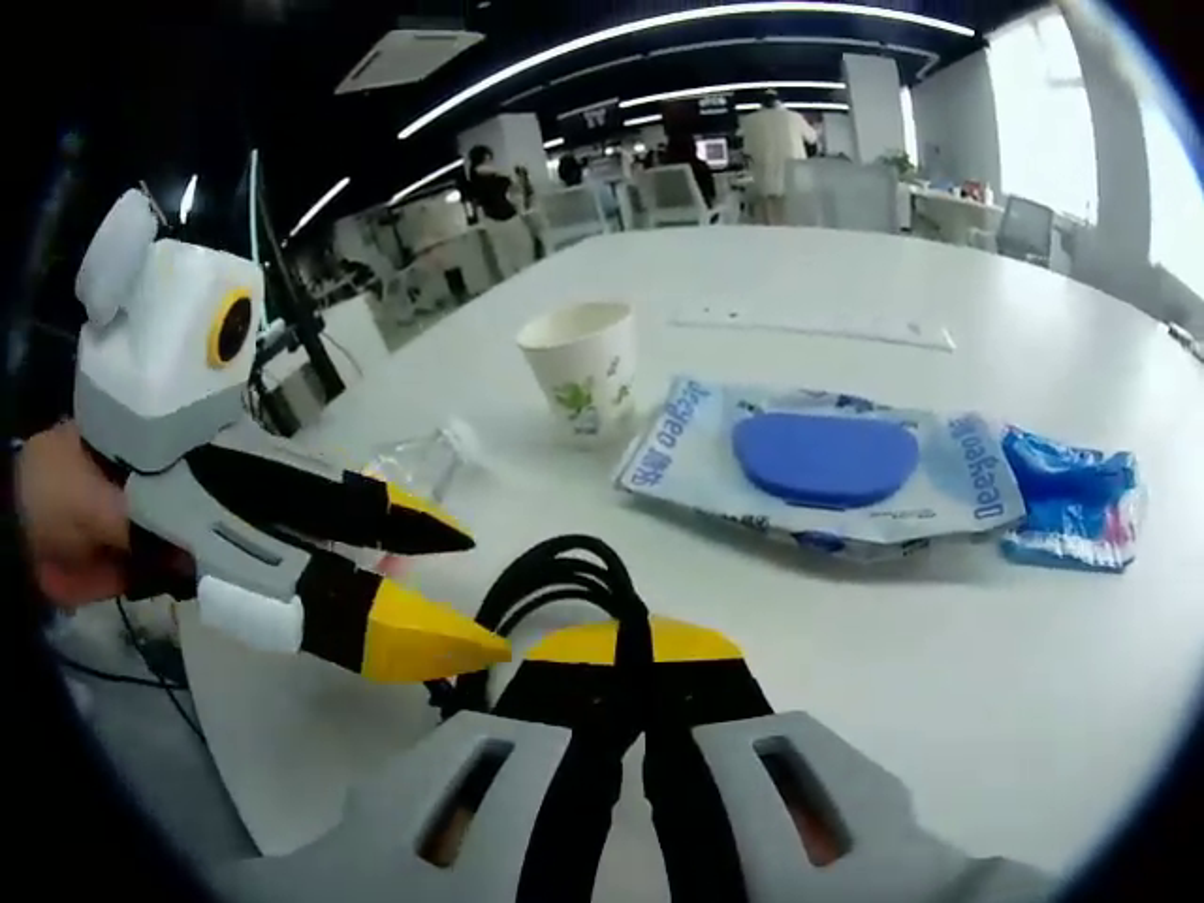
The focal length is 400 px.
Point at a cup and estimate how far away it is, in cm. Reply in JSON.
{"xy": [578, 348], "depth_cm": 21.3}
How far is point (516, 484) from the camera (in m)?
0.25
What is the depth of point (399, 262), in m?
4.11
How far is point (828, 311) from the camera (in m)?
0.37
